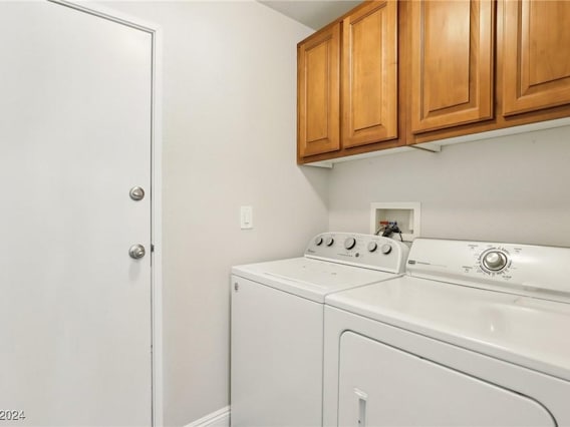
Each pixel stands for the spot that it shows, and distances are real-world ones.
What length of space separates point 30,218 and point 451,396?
1.51 metres

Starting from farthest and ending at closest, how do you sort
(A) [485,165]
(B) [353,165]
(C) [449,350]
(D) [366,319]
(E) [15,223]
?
(B) [353,165] > (A) [485,165] > (E) [15,223] > (D) [366,319] > (C) [449,350]

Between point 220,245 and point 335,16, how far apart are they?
151 centimetres

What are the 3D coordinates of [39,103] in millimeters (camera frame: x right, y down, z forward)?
(-934, -418, 1201)

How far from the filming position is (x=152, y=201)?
1.44 meters

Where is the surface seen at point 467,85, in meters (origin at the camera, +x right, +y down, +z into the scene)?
(0.69, -0.48, 1.17)

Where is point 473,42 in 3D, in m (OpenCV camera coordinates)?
(0.70, -0.63, 1.15)

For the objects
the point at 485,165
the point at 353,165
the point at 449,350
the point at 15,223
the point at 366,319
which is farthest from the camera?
the point at 353,165

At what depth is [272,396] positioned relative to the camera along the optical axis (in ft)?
4.40

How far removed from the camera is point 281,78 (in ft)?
6.12

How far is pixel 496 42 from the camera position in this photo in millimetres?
1098

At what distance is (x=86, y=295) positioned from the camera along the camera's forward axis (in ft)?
4.26

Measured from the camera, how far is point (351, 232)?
197cm

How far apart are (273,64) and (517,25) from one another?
1180mm

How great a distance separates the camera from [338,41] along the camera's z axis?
164 cm

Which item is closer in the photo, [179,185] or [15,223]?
[15,223]

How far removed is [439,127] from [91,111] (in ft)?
4.67

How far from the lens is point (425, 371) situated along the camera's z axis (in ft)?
2.71

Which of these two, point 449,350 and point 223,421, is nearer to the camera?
point 449,350

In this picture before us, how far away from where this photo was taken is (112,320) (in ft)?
4.45

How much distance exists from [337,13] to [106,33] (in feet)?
4.09

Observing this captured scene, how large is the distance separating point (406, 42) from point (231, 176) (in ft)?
3.39

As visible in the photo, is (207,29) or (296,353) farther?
(207,29)
